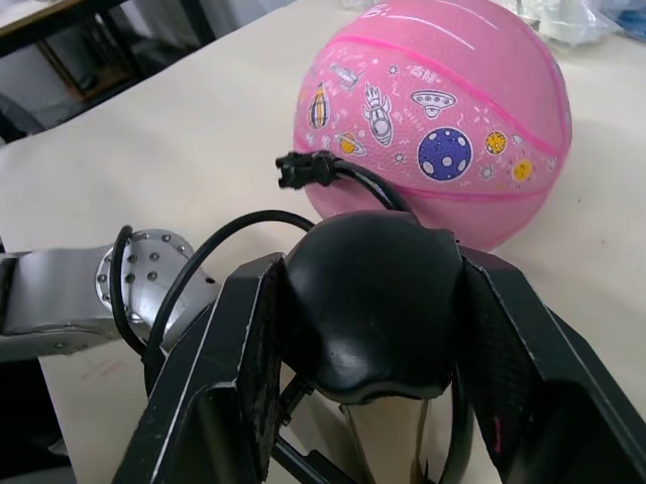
* **the point at (438, 347) z distance from camera:** 2.9 inches
* **the black T-handle located at (371, 308) z distance from camera:** 2.9 inches
* **the point at (272, 377) z distance from camera:** 2.9 inches
* **the point at (320, 258) z distance from camera:** 3.3 inches
